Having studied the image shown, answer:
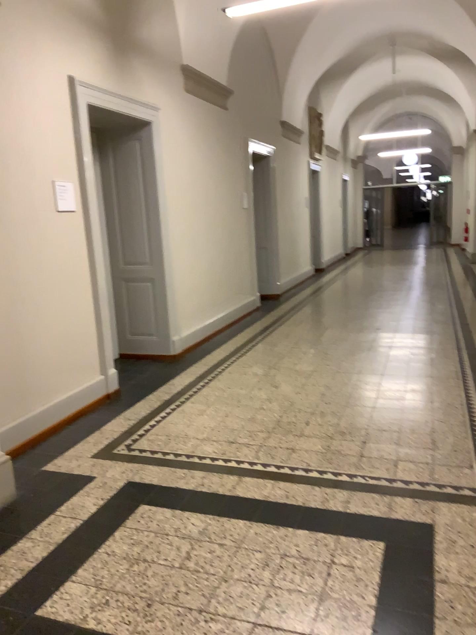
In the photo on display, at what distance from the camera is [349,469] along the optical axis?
2.98 m

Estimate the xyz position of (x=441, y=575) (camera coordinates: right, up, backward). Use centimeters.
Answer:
(80, -104, -208)

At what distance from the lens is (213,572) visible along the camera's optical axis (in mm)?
2156

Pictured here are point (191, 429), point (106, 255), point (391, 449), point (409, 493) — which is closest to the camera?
point (409, 493)

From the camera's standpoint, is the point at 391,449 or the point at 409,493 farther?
the point at 391,449

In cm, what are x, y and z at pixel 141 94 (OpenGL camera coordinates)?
(-87, 198, -483)

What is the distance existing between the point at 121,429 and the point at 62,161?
1.94 m

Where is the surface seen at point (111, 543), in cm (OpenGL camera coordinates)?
(-57, -105, -238)

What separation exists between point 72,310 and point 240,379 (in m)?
1.60

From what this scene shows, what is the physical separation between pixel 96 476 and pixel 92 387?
1195mm

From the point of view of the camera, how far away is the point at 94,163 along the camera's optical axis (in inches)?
160

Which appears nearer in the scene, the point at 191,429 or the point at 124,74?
the point at 191,429

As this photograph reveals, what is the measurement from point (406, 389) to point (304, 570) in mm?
2359

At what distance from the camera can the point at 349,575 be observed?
2.11 m

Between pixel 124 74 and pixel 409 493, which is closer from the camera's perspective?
pixel 409 493

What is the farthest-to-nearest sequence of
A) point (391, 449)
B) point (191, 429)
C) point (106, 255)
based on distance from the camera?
point (106, 255) → point (191, 429) → point (391, 449)

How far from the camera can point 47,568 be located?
223cm

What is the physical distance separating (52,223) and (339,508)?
2617 mm

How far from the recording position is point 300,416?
3.79 metres

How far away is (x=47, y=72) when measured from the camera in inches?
142

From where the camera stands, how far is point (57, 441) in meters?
3.49

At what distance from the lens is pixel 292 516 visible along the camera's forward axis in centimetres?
254

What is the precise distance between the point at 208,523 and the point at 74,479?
0.93 m
